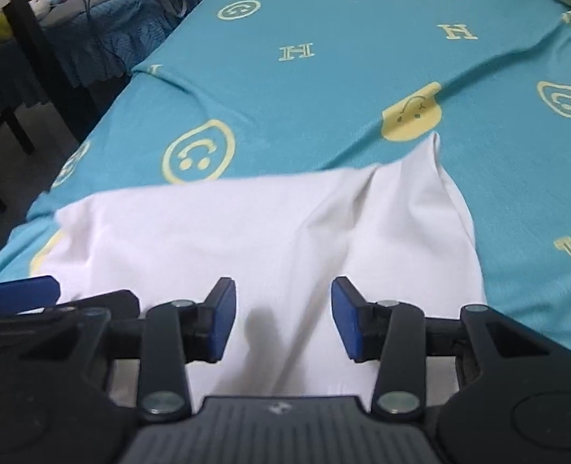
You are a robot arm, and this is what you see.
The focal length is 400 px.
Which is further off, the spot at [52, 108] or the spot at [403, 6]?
the spot at [52, 108]
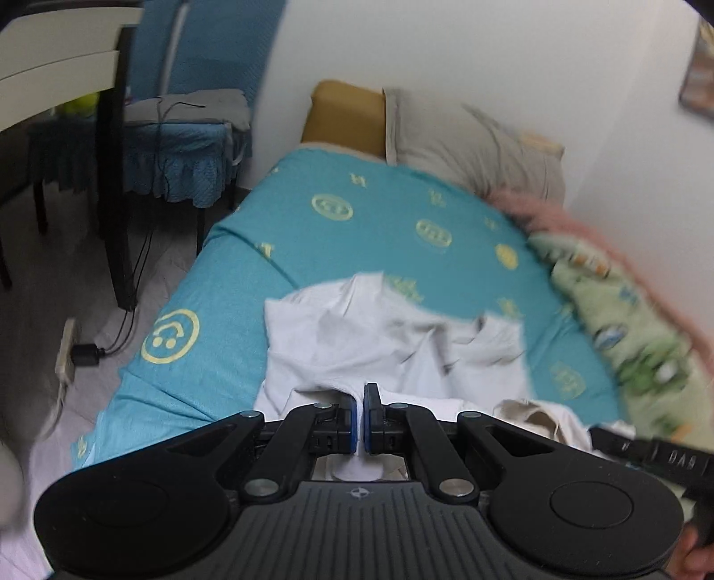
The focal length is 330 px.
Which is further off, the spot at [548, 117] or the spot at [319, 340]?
the spot at [548, 117]
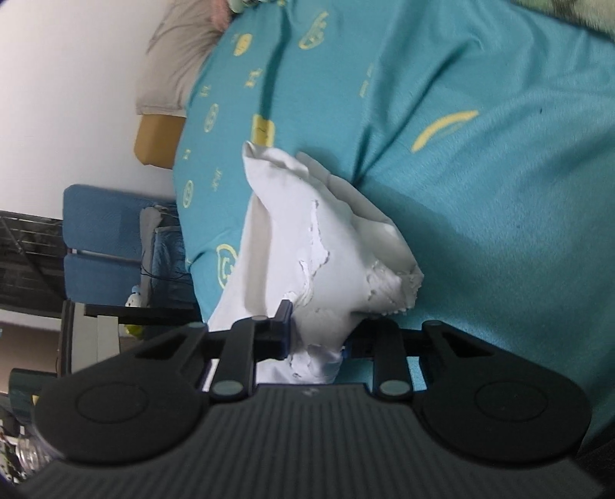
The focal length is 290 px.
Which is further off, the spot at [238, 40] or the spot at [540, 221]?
the spot at [238, 40]
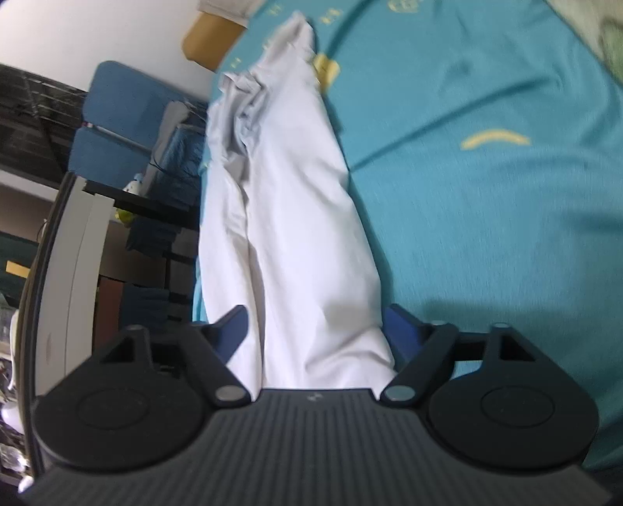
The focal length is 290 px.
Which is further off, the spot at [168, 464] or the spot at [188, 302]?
the spot at [188, 302]
